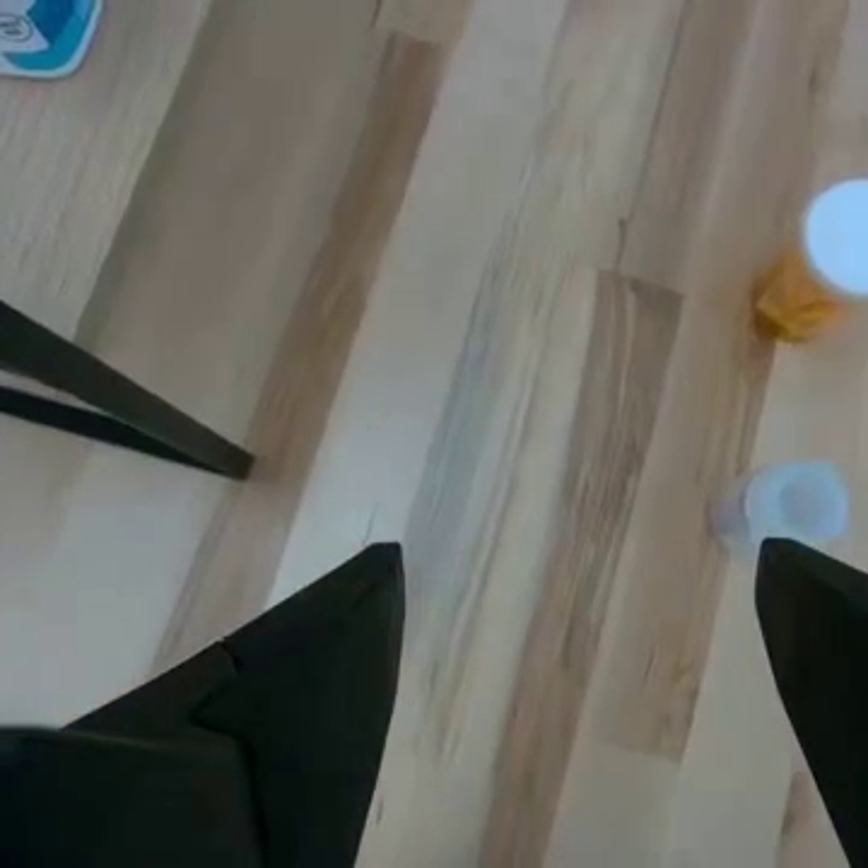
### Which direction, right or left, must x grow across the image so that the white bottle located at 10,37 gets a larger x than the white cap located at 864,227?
left

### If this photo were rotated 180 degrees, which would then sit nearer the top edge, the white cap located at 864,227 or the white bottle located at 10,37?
the white cap

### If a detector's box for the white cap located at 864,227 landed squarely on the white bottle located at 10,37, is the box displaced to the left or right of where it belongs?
left

